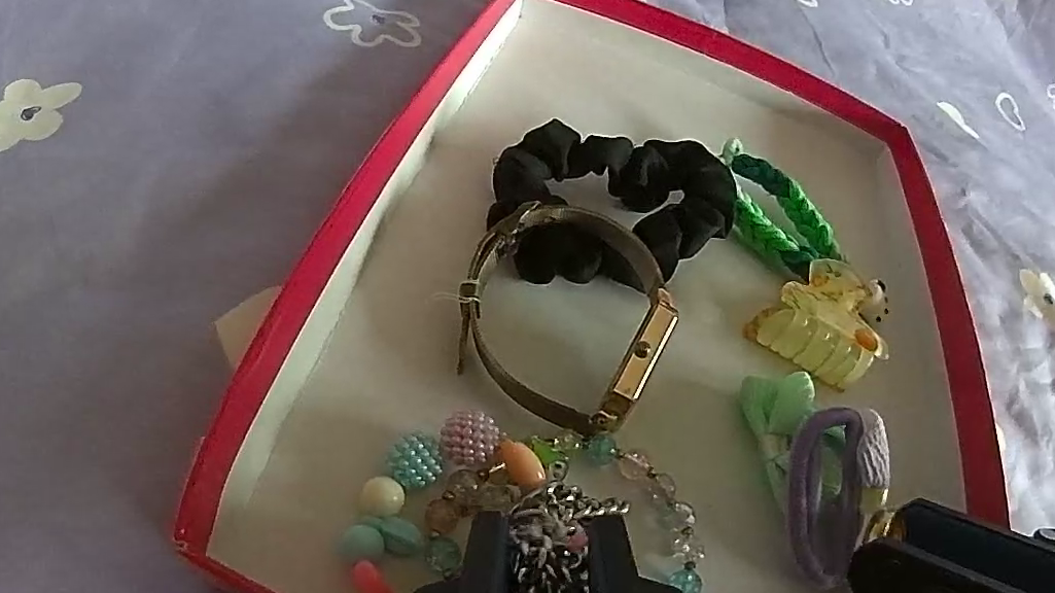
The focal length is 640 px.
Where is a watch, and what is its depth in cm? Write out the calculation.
Position in the image: (658, 324)
Edges: (470, 264), (657, 359)
Apparent size = sqrt((657 - 470)^2 + (359 - 264)^2) = 210 px
Real size ≈ 5.5 cm
Depth = focal length * real size / apparent size = 640 * 5.5 / 210 = 16.8 cm
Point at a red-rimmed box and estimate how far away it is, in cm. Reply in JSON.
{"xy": [349, 361], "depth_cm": 15.8}
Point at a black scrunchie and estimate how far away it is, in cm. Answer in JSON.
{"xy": [653, 171], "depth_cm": 20.5}
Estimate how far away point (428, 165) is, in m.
0.204
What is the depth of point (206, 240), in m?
0.159
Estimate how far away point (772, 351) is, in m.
0.197
